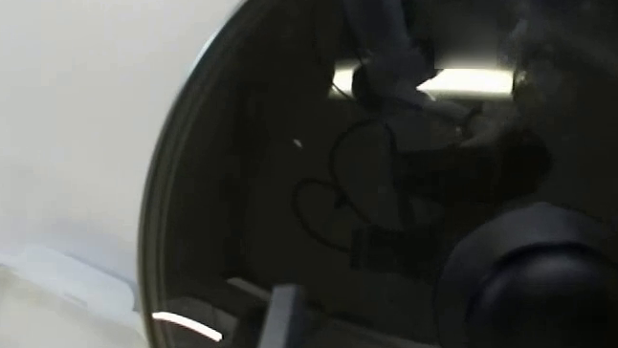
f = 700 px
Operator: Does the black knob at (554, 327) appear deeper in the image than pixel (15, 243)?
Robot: no
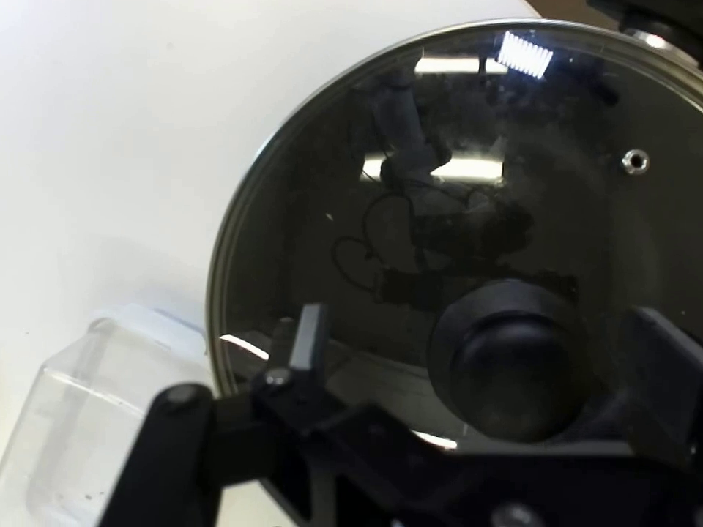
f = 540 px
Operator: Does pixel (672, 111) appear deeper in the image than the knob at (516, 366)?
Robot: yes
